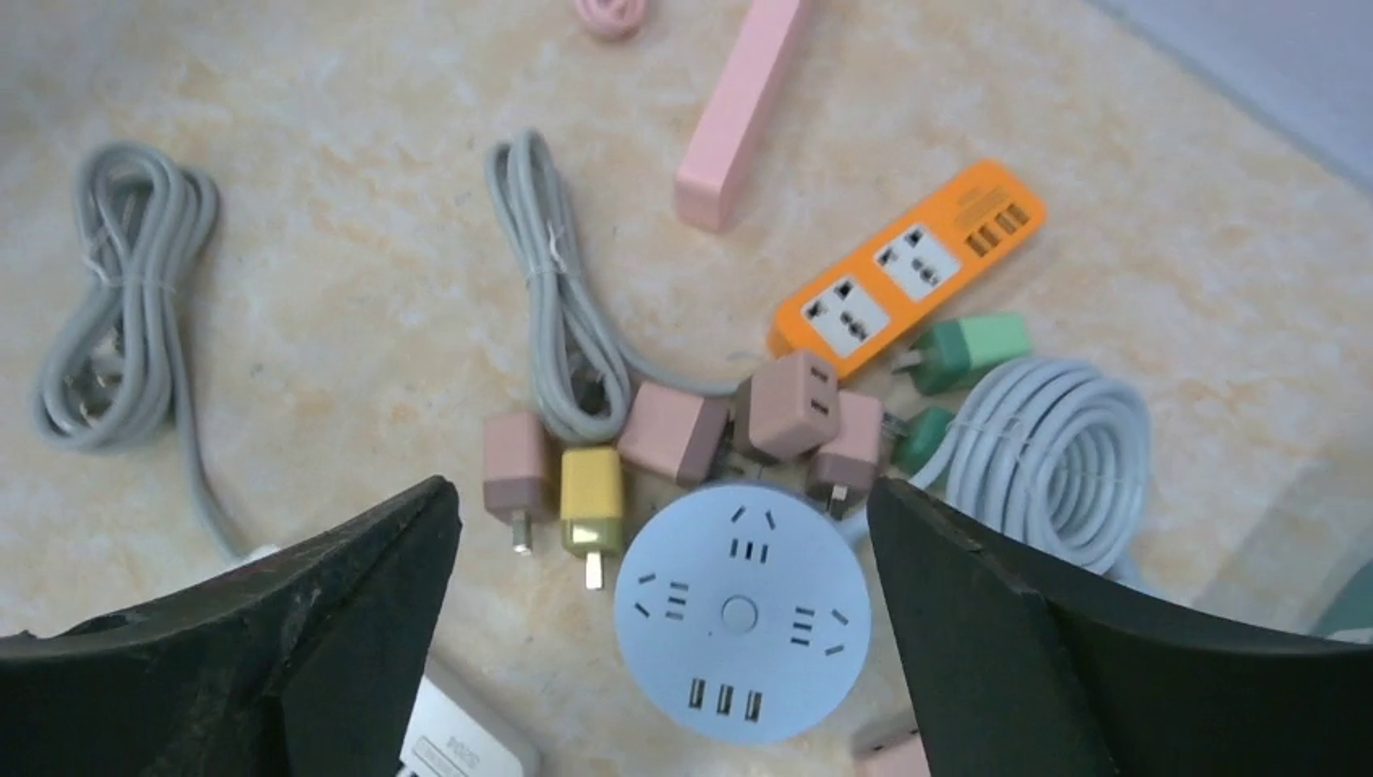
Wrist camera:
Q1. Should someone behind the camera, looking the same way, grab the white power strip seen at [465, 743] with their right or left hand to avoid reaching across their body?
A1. Left.

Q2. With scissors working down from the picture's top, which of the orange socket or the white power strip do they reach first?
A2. The orange socket.

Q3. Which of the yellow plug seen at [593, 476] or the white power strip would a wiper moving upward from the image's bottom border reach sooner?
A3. The white power strip.

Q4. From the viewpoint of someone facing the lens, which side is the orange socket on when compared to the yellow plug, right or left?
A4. Left.

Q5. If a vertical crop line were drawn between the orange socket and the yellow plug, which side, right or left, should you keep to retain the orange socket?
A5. Right.

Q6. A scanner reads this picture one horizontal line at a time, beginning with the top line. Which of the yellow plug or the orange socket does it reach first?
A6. The orange socket.

